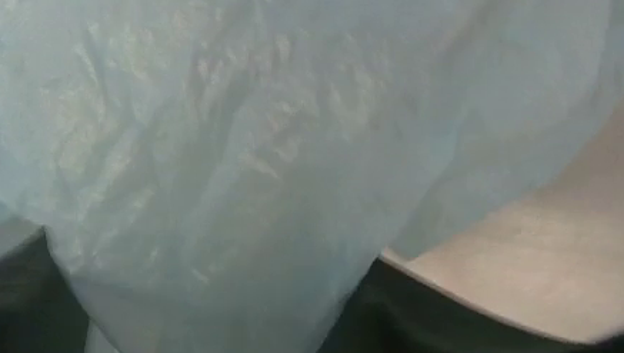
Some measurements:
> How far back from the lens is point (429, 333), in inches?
Approx. 3.0 in.
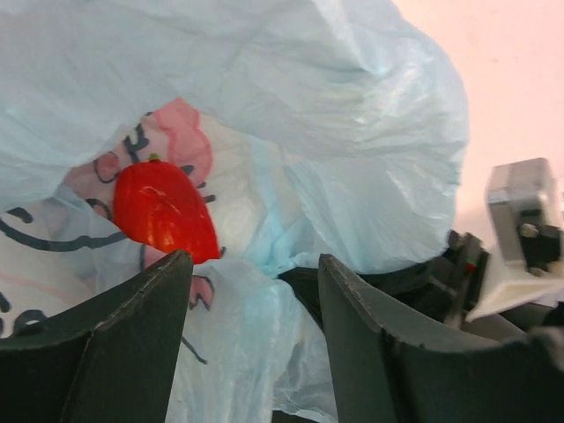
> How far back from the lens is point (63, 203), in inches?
Approx. 8.0 in.
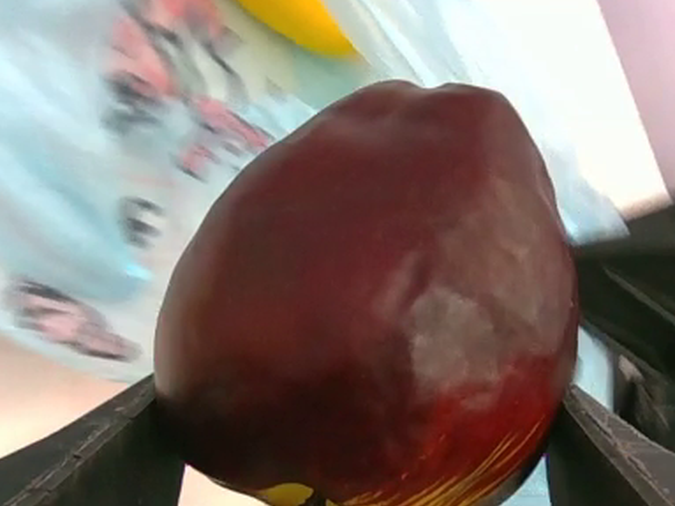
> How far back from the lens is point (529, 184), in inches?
Approx. 4.9 in.
